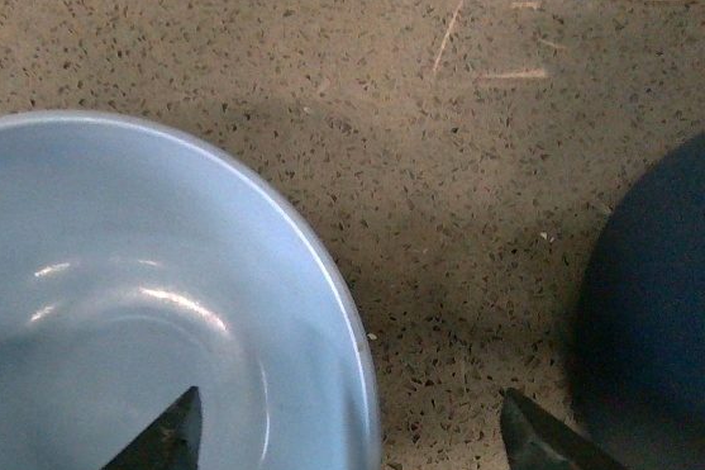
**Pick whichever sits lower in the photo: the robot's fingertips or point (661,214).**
the robot's fingertips

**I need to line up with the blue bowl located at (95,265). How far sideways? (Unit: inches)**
2.6in left

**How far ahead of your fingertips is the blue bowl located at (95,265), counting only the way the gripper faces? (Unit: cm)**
5.0cm

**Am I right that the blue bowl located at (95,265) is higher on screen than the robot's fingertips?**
yes

